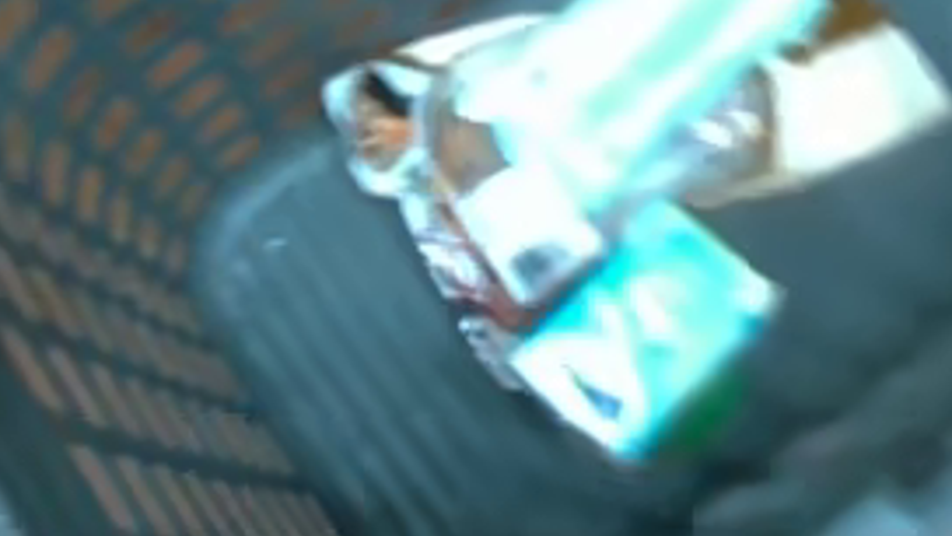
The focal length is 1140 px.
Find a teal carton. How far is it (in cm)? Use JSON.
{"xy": [628, 355], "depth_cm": 35.7}
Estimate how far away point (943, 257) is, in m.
0.469
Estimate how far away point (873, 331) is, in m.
0.465
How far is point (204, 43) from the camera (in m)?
0.412
